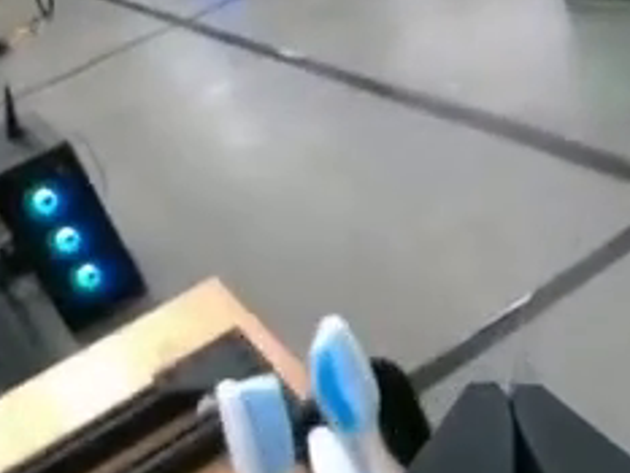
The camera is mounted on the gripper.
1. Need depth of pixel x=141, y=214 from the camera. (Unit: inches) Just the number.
118.7
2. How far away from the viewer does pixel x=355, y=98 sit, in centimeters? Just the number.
325.4
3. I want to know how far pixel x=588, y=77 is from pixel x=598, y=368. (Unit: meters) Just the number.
1.401
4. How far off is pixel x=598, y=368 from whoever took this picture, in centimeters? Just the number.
165.1
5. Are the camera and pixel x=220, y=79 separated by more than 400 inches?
no
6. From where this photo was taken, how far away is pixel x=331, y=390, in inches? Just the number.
9.2
